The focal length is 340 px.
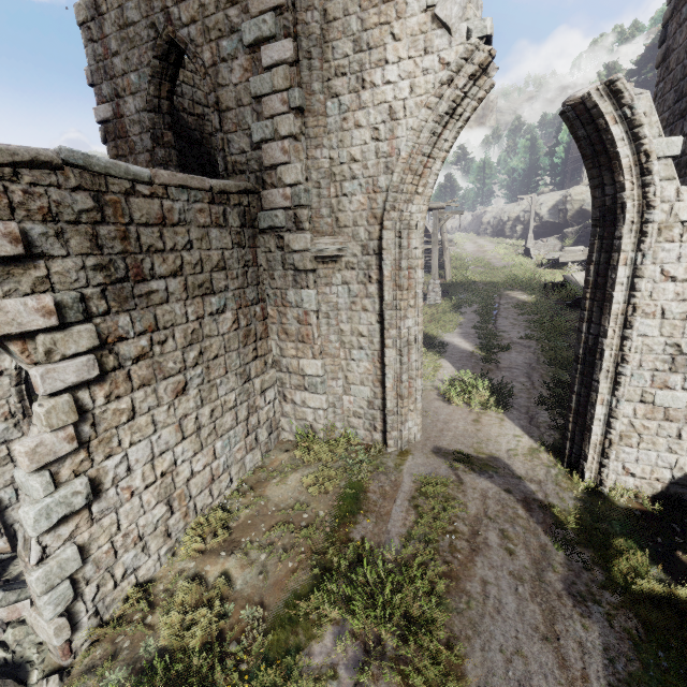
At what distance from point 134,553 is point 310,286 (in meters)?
5.74

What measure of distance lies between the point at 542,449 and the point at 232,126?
9.65 m

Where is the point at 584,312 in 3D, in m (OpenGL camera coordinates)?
(4.34, 0.55, -6.18)

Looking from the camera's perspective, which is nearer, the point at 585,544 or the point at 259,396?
the point at 585,544

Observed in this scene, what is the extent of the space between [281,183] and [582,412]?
7.45 m

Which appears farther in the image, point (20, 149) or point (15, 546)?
point (15, 546)

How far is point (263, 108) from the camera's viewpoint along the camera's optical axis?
6824 millimetres

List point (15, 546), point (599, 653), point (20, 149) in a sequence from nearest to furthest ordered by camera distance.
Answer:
point (20, 149)
point (599, 653)
point (15, 546)

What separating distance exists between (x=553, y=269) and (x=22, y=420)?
27.1 meters

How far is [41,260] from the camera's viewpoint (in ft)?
13.8

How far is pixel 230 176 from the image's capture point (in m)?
7.65

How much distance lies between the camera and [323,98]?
21.9 feet

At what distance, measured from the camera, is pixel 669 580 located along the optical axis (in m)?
5.05

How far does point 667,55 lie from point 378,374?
10.5 m

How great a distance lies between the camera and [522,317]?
15.2 meters

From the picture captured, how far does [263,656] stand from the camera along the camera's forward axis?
4648 mm

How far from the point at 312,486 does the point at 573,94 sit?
8.38 m

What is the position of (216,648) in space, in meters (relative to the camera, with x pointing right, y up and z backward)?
(-1.73, -4.16, -4.68)

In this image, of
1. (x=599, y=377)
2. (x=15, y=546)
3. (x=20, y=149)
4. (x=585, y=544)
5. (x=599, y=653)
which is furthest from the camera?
(x=15, y=546)

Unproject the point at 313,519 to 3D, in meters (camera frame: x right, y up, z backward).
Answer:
(-0.57, -3.41, -6.68)

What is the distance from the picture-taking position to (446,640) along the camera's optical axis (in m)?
4.53

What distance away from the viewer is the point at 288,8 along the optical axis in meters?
6.18

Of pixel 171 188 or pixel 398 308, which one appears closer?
pixel 171 188
